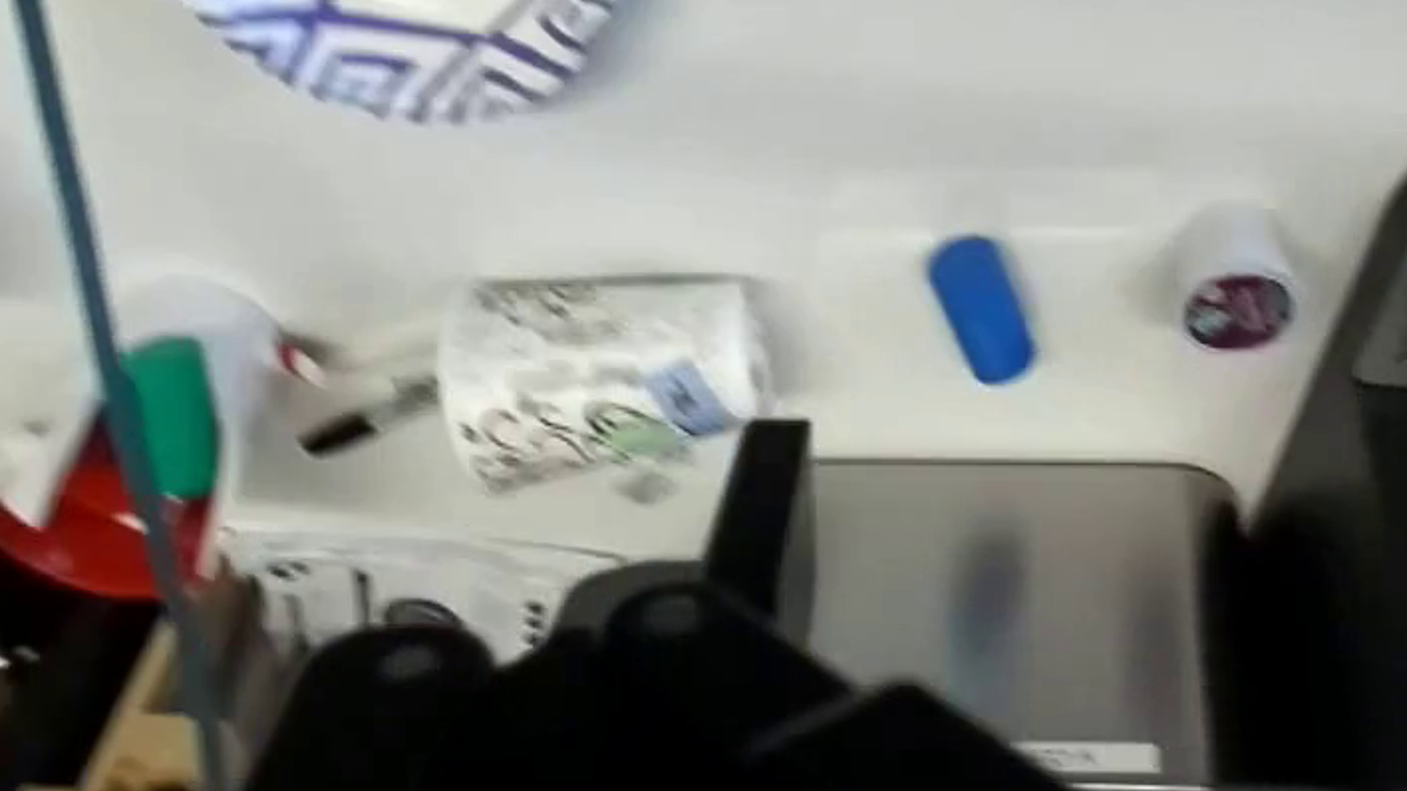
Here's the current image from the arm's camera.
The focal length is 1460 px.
[request] A person faces the camera. To push the blue block at 982,311 toward the coffee pod at 1235,277, which way should they slide it, their right or left?
[1] right [2] left
[reply] 2
[request] If something is placed just right of the white cup at 603,378 in the picture, is it on the side of the white cup at 603,378 that faces the blue block at 982,311?
[1] yes [2] no
[reply] 1
[request] Putting the coffee pod at 1235,277 and the white cup at 603,378 in a lunchbox without changing their sideways order in the image, on which side does the coffee pod at 1235,277 end up: left or right?
[1] left [2] right
[reply] 2
